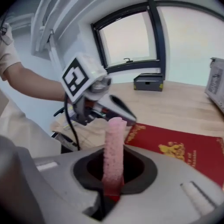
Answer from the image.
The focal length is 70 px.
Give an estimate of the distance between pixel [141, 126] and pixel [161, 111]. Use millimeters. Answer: 156 mm
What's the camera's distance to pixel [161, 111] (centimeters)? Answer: 23.2 cm
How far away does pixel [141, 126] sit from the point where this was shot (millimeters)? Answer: 156 mm
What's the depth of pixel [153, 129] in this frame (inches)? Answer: 5.4 in
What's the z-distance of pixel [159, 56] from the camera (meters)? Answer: 0.546 m
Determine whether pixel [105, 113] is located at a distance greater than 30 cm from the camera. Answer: no
